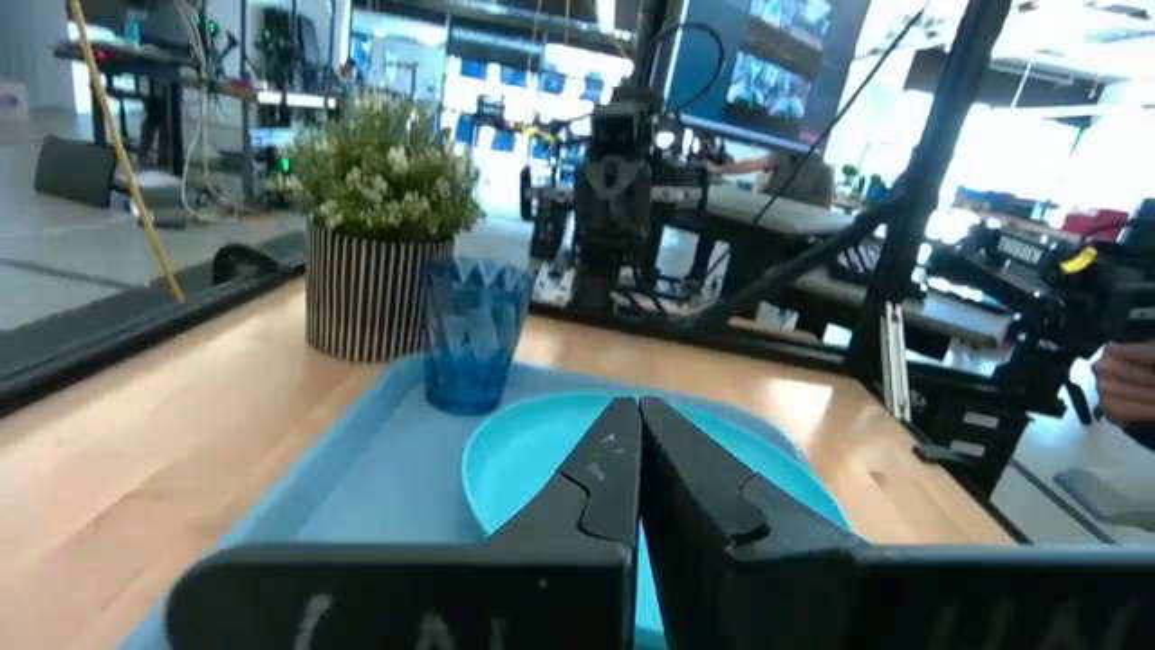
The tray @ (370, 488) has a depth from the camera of 37.8cm.
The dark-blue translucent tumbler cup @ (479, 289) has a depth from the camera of 44.4cm.
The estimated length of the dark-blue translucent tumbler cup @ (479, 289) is 13.1cm.
